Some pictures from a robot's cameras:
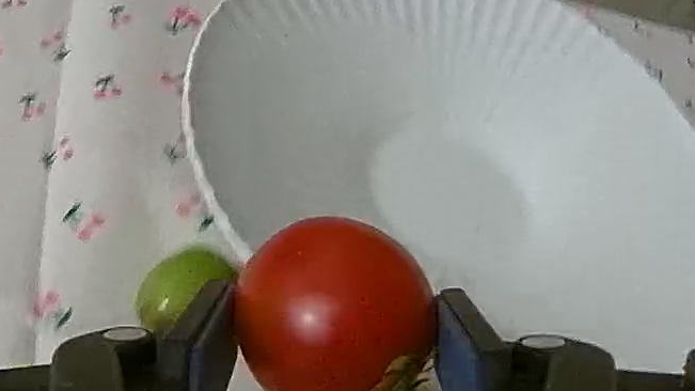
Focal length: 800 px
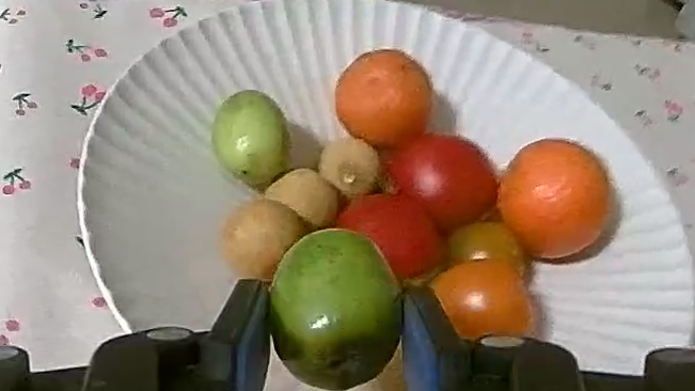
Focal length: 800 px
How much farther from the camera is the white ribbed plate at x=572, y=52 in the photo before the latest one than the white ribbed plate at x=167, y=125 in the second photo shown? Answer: 2.8 inches
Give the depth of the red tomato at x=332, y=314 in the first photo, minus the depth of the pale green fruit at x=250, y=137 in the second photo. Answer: -4.9 inches
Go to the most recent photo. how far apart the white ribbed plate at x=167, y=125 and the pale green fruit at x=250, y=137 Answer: 1.3 inches
